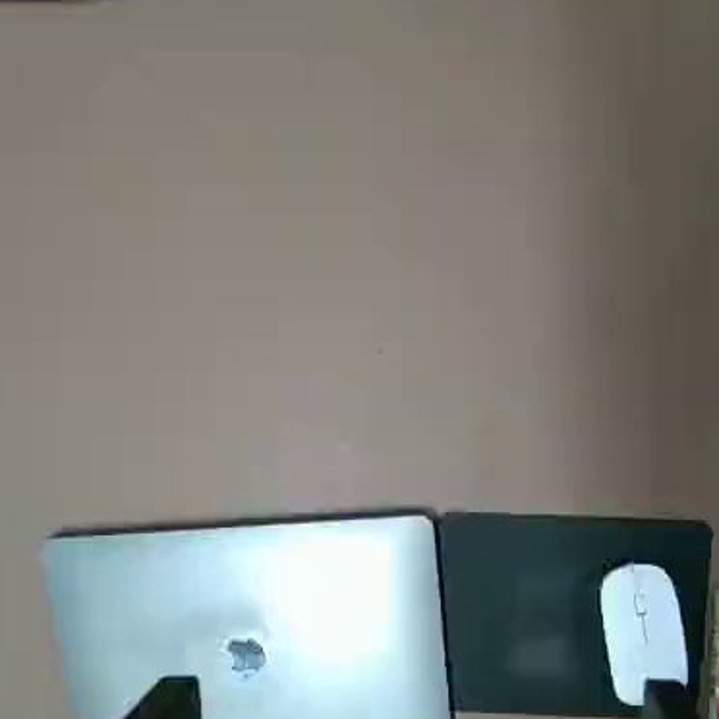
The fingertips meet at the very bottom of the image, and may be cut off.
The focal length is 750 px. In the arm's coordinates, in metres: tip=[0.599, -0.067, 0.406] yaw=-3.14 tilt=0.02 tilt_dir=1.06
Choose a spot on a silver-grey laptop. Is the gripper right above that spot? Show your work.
Silver-grey laptop: pixel (306, 623)
Where the gripper would land: (470, 435)
Gap right in the picture ≈ -0.127 m
Gap up in the picture ≈ -0.144 m
Picture right, in the arm's axes = (cos(yaw), sin(yaw)) = (cos(-3.14), sin(-3.14)) = (-1.000, -0.002)
Picture up, in the arm's axes = (-sin(yaw), cos(yaw)) = (0.002, -1.000)
Move = gap right × picture right + gap up × picture up = -0.127 × (-1.000, -0.002) + (-0.144) × (0.002, -1.000) = (0.127, 0.144) m
Goal = tip + move = (0.599, -0.067) + (0.127, 0.144) = (0.726, 0.077) m
Distance to move = √(0.127² + 0.144²) = 0.192 m
Lined up (within 0.02 m)? 0.192 ≥ 0.02, so no
